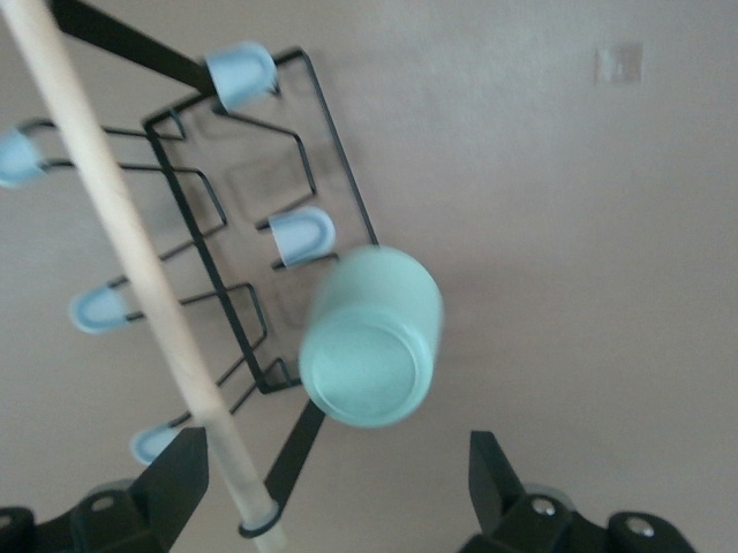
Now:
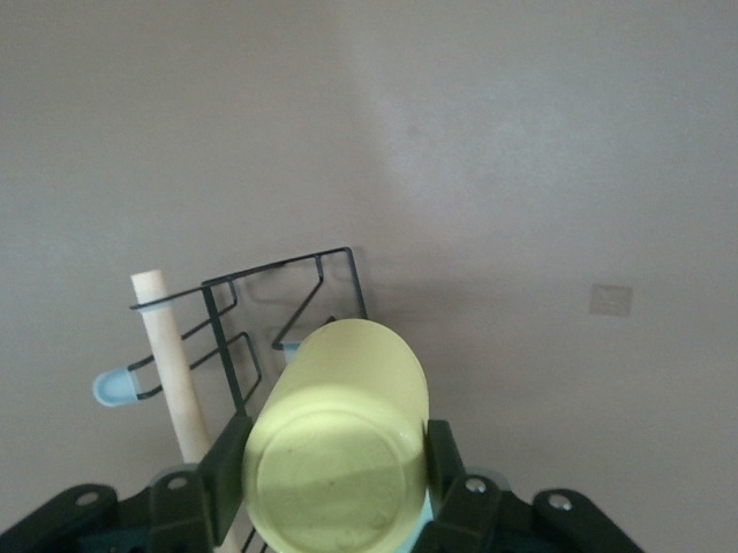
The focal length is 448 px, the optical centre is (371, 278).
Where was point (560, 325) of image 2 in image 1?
[560, 107]
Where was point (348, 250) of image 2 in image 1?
[305, 56]
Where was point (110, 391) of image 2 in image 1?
[6, 165]
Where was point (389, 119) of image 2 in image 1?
out of view
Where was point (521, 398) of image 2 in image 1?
[524, 203]
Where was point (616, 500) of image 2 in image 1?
[642, 307]
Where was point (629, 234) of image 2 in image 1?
out of view
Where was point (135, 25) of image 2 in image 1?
out of view
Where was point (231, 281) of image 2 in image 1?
[177, 118]
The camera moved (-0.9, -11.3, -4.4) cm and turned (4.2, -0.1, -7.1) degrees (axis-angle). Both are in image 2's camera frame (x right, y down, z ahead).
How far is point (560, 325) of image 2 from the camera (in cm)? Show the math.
In image 1: (560, 107)
Lens distortion: small
Corrected for the turn = (560, 107) rotated by (-4.2, 0.1, 7.1) degrees = (574, 167)
Shift in y = 167 - 325 = -158 px
Pixels from centre = 167 - 278 = -111 px
Depth = (focal length * move down - pixels from centre * move ahead) / shift = (448 * (-11.3) - (-111) * (-4.4)) / (-158) = (-5062.4 - 488.4) / (-158) = -5550.8 / (-158) = 35.1 cm
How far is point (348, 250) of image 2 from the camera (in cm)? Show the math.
In image 1: (305, 56)
Lens distortion: small
Corrected for the turn = (305, 56) rotated by (-4.2, 0.1, 7.1) degrees = (333, 89)
Shift in y = 89 - 250 = -161 px
Pixels from centre = 89 - 278 = -189 px
Depth = (focal length * move down - pixels from centre * move ahead) / shift = (448 * (-11.3) - (-189) * (-4.4)) / (-161) = (-5062.4 - 831.6) / (-161) = -5894 / (-161) = 36.6 cm
